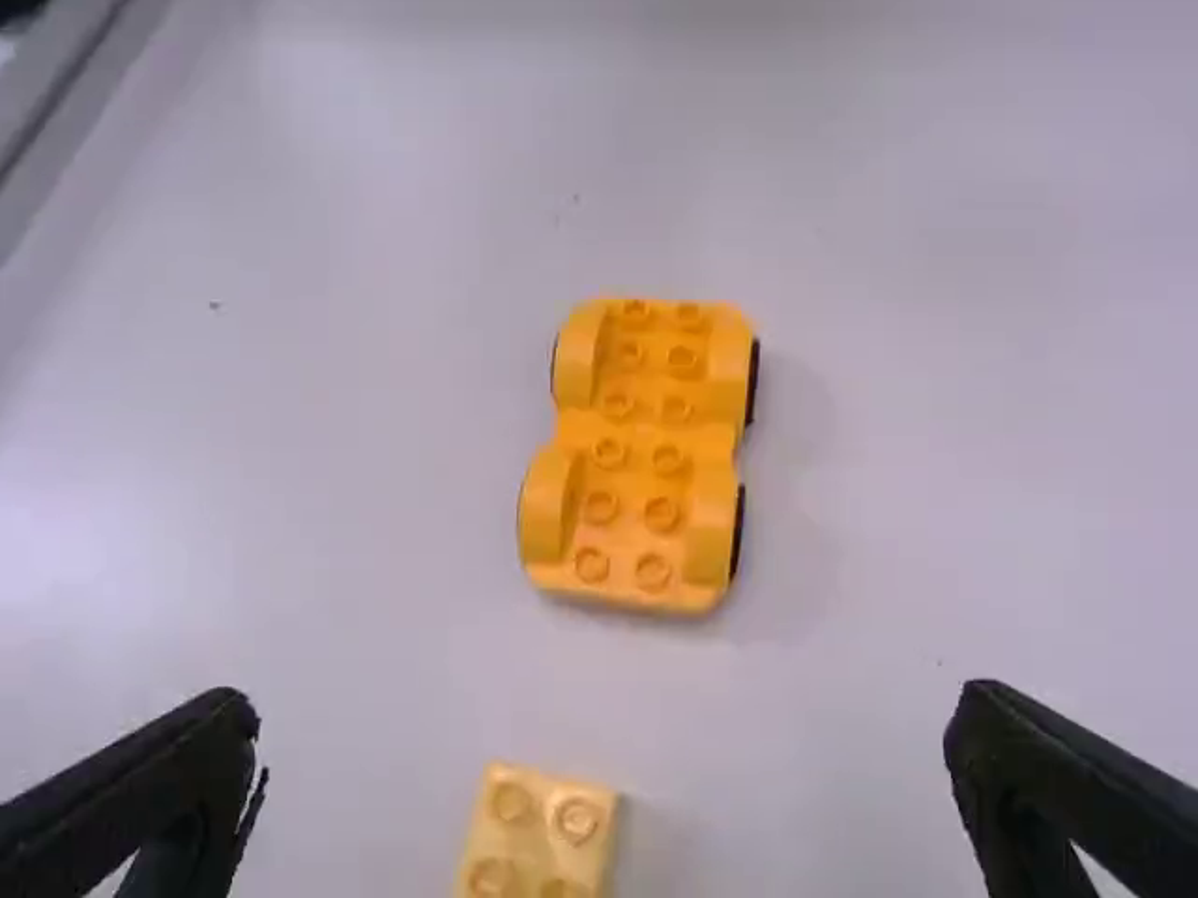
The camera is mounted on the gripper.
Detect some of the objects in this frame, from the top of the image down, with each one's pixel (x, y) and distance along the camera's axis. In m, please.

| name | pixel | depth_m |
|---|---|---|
| yellow toy car base | [635, 500] | 0.201 |
| light yellow toy brick | [532, 833] | 0.169 |

